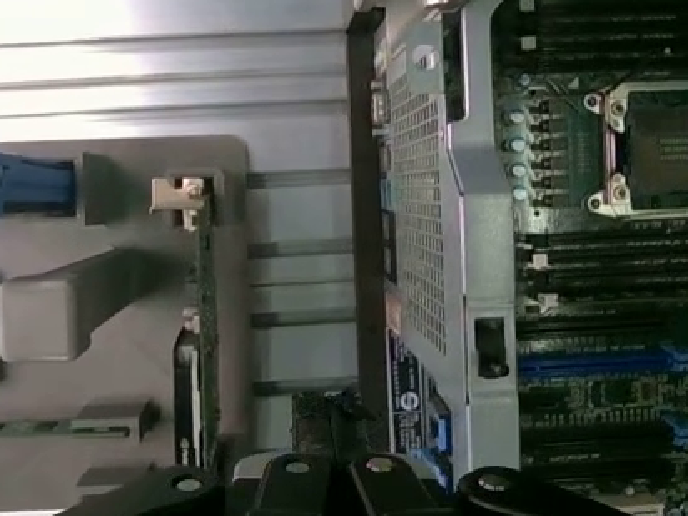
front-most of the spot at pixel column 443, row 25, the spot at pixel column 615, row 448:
spot at pixel column 443, row 25
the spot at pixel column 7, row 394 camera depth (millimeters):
361
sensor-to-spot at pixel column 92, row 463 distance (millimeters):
367
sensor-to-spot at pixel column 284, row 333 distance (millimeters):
381
